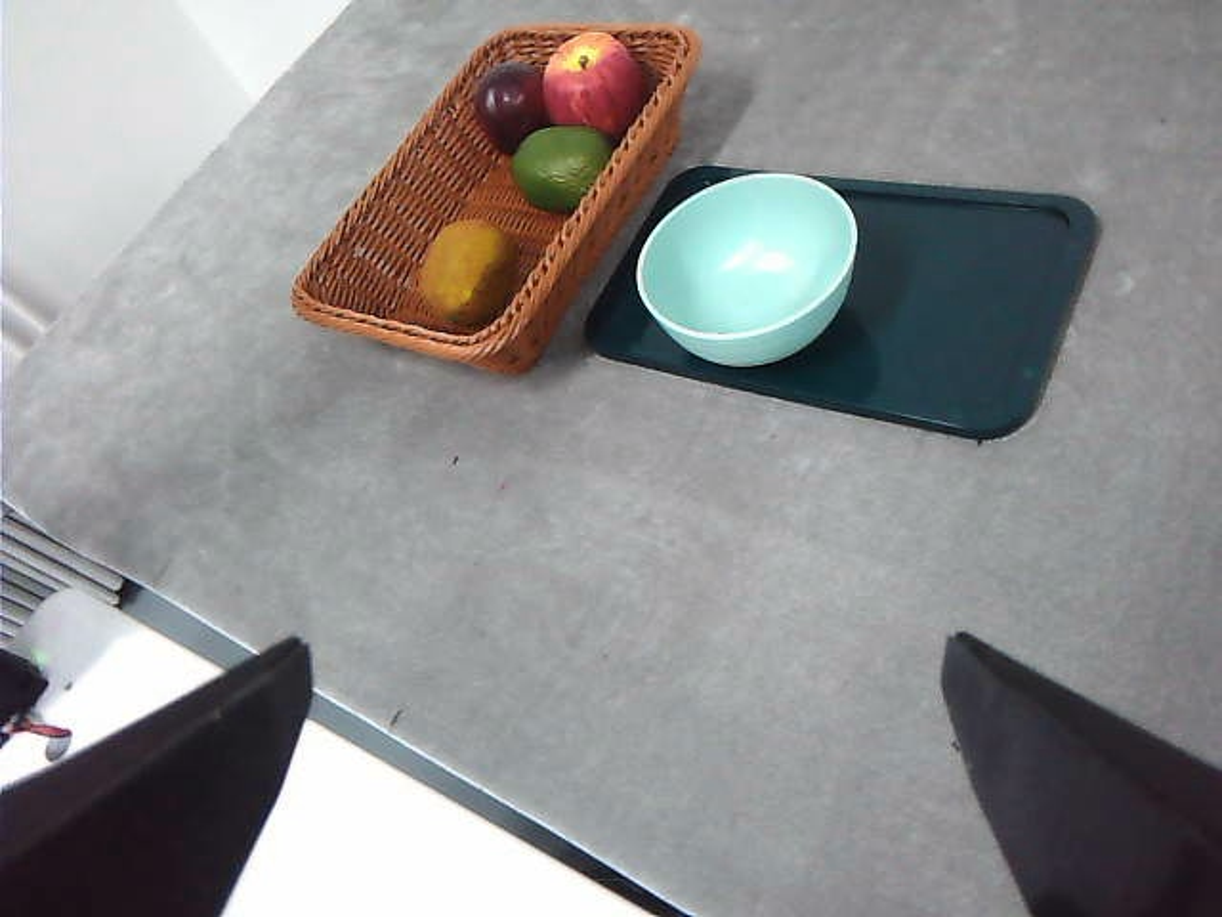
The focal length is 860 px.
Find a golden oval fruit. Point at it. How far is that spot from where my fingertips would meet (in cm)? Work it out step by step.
Where the fingertips would meet: at (633, 663), depth ≈ 12.3 cm
Golden oval fruit: at (468, 272), depth ≈ 54.1 cm
Forward = object depth - fingertip depth = 54.1 - 12.3 = 41.8 cm
Right of the fingertips ≈ -10.0 cm
Down from the fingertips ≈ -14.5 cm
Distance = sqrt(forward^2 + right^2 + down^2) = sqrt(41.8^2 + (-10.0)^2 + (-14.5)^2) = 45.4 cm
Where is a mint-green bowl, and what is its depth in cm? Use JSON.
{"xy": [747, 268], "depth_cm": 52.1}
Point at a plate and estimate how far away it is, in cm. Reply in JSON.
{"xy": [974, 289], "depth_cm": 47.3}
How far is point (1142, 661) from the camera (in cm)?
35.4
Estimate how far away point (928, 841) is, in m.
0.345
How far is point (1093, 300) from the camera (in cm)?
45.0
